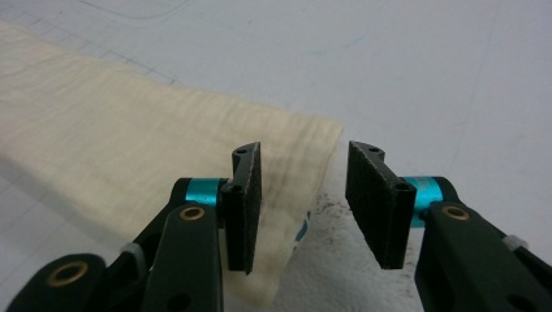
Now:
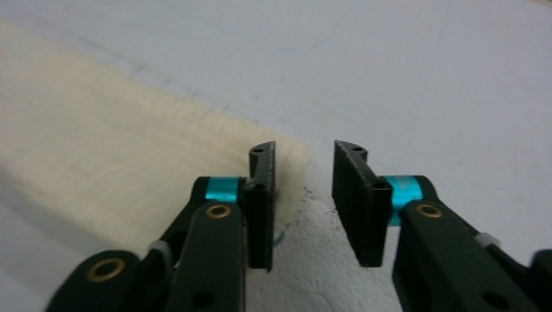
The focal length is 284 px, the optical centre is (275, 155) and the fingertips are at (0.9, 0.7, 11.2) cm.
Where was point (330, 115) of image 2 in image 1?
[364, 118]
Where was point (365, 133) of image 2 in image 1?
[405, 137]
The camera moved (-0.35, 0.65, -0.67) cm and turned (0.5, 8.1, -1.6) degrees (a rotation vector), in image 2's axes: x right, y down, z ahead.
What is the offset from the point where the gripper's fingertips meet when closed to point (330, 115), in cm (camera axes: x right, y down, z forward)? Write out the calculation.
Match in image 1: (364, 118)
Lens distortion: small
Without the rotation = (364, 118) rotated by (-0.5, -8.1, 1.6) degrees = (322, 124)
Disparity in y = 124 − 115 = 9 px, too small to triangulate
Depth by eye ≈ 15.8 cm
Right of the camera = (x − centre x) × depth / focal length = (330 − 275) × 15.8 / 284 = 3.1 cm
Down from the camera = (y − centre y) × depth / focal length = (115 − 155) × 15.8 / 284 = -2.2 cm
From the fingertips = (right, down, depth) − fingertips = (3.1, -2.2, 15.8) − (0.9, 0.7, 11.2) = (2.2, -2.9, 4.6) cm
Is that point where the fingertips would close? no
